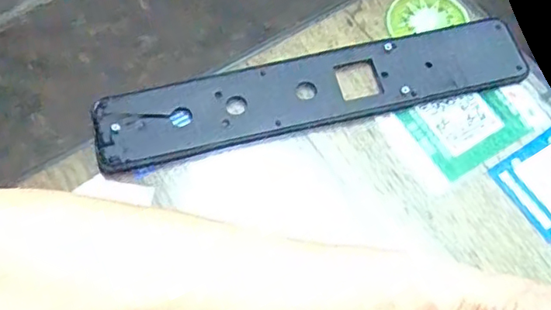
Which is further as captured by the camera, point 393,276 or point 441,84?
point 441,84

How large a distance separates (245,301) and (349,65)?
0.382 metres

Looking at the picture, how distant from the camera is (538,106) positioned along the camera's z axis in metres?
0.580

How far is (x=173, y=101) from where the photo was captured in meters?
0.546

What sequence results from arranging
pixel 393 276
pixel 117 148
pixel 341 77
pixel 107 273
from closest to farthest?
1. pixel 107 273
2. pixel 393 276
3. pixel 117 148
4. pixel 341 77

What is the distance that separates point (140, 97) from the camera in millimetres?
550

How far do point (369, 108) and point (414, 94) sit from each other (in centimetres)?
4.8

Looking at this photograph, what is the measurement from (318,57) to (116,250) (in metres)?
0.391

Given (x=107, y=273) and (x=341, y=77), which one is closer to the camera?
(x=107, y=273)

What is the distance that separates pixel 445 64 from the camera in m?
0.584

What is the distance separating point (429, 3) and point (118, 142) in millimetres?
364

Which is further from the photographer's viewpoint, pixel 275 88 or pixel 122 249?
pixel 275 88

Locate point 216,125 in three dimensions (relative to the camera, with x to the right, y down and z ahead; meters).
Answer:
(-0.055, -0.028, 0.535)

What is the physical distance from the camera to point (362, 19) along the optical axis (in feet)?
2.029

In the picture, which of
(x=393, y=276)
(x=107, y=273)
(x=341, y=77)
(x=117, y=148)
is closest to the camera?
(x=107, y=273)

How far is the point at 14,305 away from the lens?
217 mm

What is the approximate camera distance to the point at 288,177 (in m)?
0.524

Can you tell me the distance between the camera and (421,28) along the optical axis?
617mm

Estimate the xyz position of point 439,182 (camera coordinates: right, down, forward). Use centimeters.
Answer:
(15.1, 2.5, 53.5)

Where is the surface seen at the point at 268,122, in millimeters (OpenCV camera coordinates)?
(-6, -31, 540)

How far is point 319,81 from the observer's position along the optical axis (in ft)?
1.866

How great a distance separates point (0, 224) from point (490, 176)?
1.443ft
